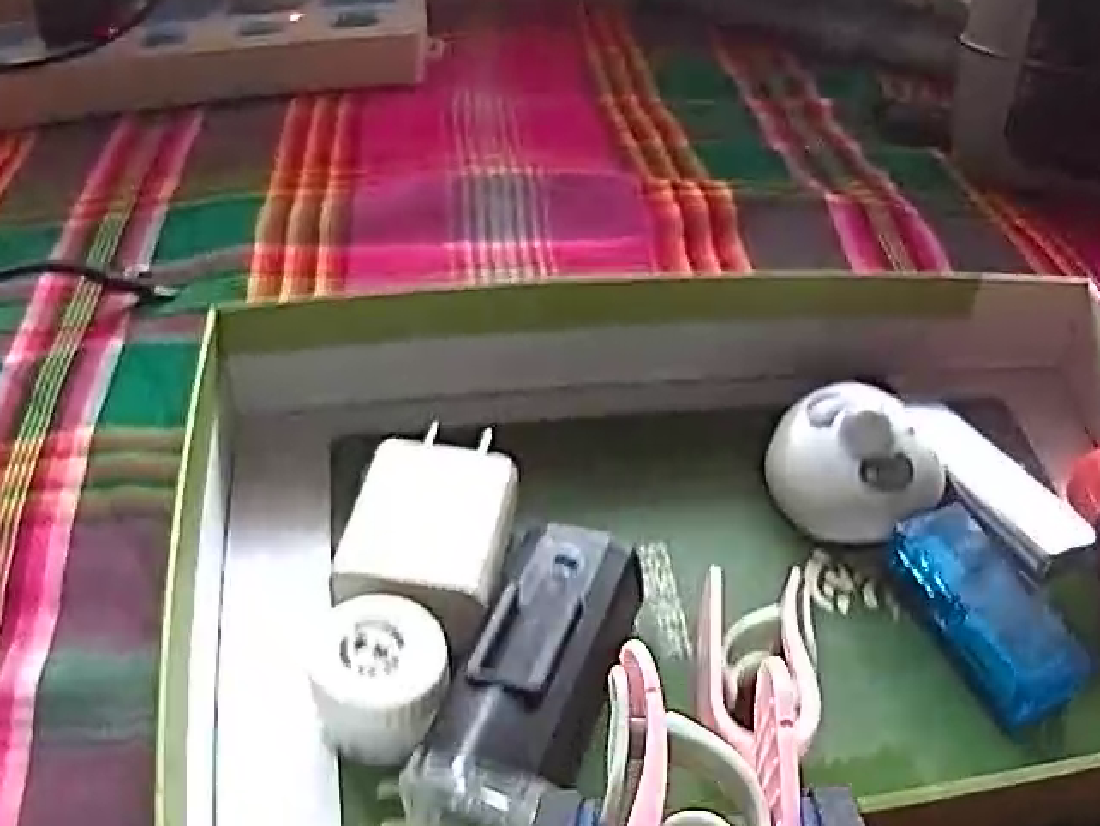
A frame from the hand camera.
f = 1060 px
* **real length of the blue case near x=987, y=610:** 54 mm.
